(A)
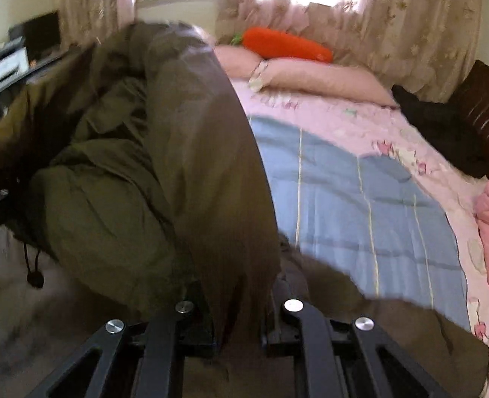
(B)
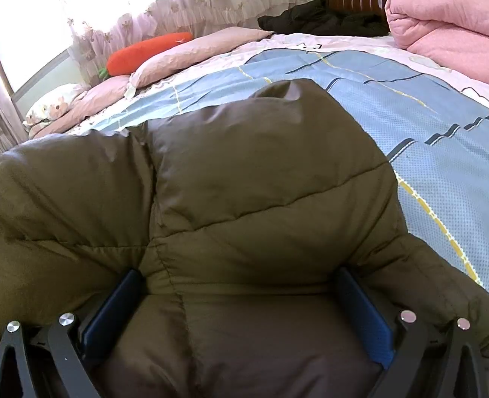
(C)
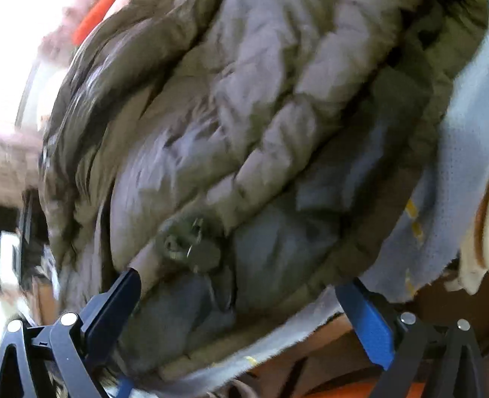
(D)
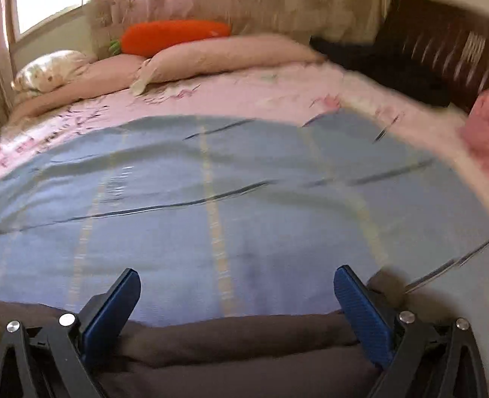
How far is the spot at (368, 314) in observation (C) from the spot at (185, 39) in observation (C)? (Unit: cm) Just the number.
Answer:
25.3
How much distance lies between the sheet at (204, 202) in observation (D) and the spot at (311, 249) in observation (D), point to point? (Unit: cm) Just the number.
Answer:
13.2
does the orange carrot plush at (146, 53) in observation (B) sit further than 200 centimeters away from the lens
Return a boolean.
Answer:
false
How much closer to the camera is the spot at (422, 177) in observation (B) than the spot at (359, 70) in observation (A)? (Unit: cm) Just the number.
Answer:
85.2
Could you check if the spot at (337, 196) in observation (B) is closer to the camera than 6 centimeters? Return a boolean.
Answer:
false
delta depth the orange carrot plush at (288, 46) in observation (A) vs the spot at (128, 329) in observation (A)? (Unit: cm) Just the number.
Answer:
91.4
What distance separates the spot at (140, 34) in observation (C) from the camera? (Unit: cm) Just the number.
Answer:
17.0
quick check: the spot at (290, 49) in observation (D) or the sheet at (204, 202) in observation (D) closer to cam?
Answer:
sheet at (204, 202) in observation (D)
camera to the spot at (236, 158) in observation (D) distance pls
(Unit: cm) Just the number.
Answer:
33.0
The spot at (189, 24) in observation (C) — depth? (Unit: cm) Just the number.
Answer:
17.5
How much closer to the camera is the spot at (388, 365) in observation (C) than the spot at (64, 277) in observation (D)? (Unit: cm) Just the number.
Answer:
13.8
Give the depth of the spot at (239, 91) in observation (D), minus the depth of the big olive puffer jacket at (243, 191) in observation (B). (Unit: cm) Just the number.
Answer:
44.3
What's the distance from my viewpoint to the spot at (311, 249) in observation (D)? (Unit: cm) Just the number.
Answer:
22.1
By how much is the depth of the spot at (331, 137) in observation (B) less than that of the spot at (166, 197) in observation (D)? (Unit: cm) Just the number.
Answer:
17.5
